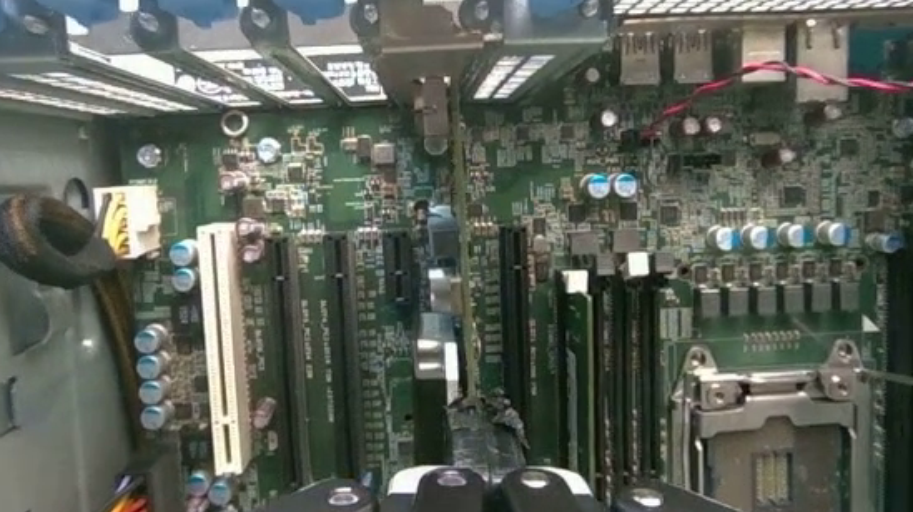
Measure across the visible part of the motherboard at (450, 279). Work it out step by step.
Actual size ≈ 27.3 cm
Edge pixels: (138, 264), (886, 301)
Size in pixels = √((886 − 138)² + (301 − 264)²) = 749 px
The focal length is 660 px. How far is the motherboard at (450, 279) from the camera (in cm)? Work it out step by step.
Depth = focal length × actual size / size in pixels = 660 × 27.3 / 749 = 24.1 cm
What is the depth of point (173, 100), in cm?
19.1
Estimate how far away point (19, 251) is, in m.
0.17
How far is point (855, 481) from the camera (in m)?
0.24
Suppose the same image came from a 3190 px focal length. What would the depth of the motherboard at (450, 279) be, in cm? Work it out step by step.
Depth = focal length × actual size / size in pixels = 3190 × 27.3 / 749 = 116.3 cm
